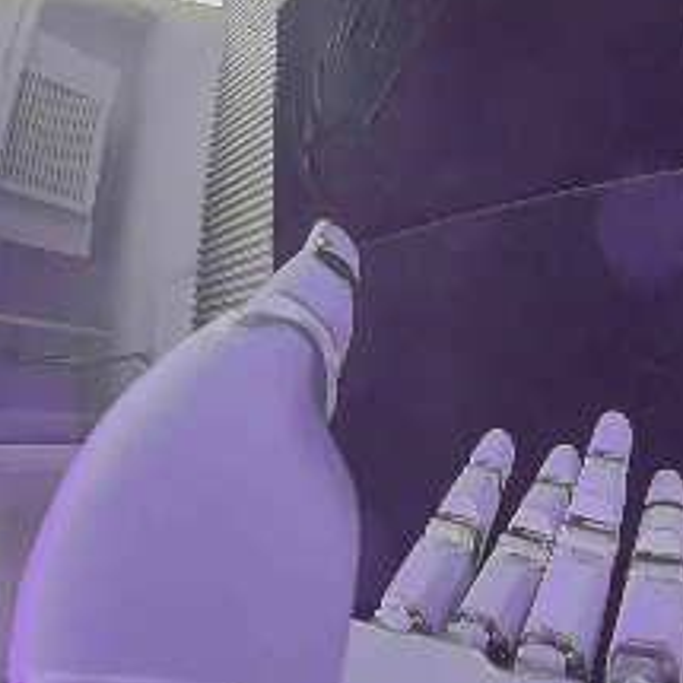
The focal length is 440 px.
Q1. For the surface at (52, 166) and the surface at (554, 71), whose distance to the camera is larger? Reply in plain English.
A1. My answer is the surface at (52, 166).

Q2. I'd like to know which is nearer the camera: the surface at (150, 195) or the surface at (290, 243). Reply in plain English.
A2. Pretty sure it's the surface at (290, 243).

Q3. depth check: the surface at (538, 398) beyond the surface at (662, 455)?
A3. yes

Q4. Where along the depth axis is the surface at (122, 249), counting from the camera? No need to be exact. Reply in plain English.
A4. Looks like 179 centimetres.

